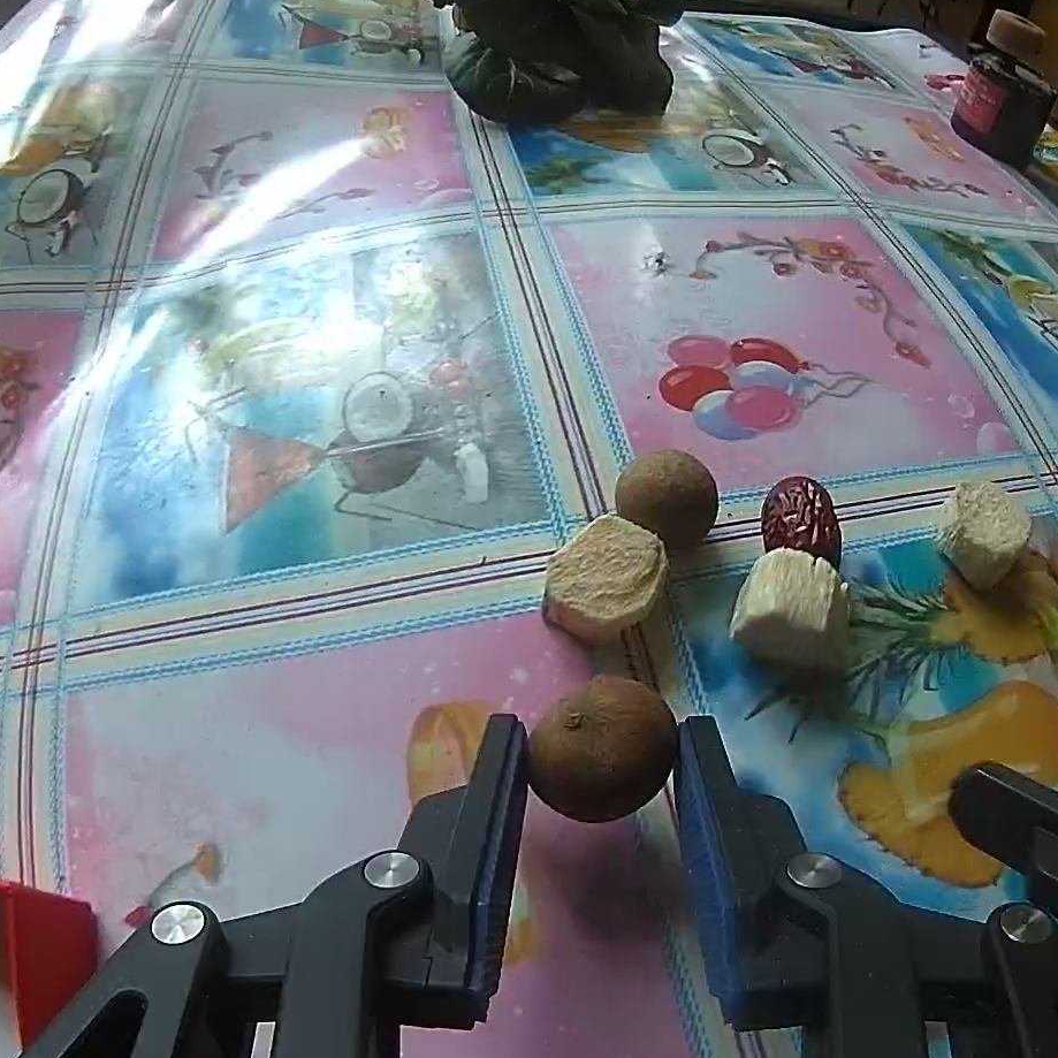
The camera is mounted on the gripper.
Sweeping sideways from the photo's centre, which direction gets you to the white wedge before you hit the edge, right or left?
right

To centre the dark jar in the photo, should the camera be panned right or left?
right

Which side of the dark jar needs a block so the round brown fruit seen at (602, 750) can't slide sideways into it, left or right, from the camera's view?
left

Suppose the white wedge and the pale cut chunk swapped positions. From the camera's view, which side of the pale cut chunk would the white wedge sit on, left or right?
left

Suppose the wrinkled red date gets carried past the round brown fruit seen at (602, 750) to its far side. Would it go right or left across the image?
left

If a loop walks image rows from top to bottom, which of the pale cut chunk or the round brown fruit seen at (602, 750) does it hit first?
the pale cut chunk

